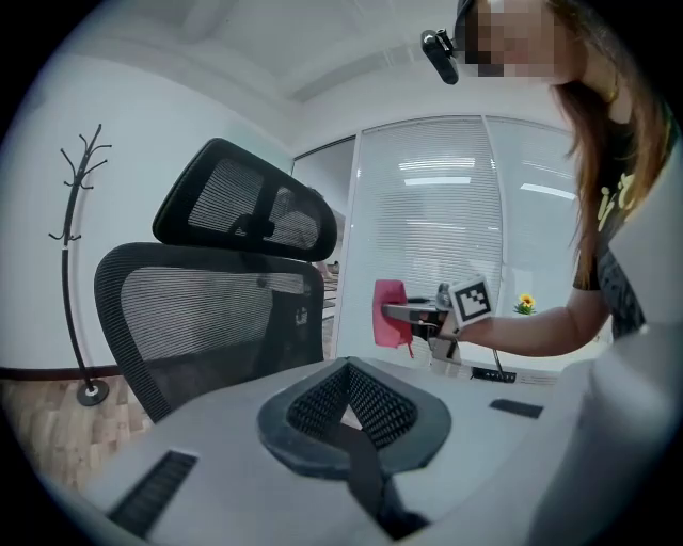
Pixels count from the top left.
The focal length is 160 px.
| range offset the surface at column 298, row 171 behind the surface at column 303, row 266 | 1285 mm |
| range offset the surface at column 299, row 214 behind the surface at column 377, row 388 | 266 mm |
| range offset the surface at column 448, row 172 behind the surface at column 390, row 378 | 825 mm |
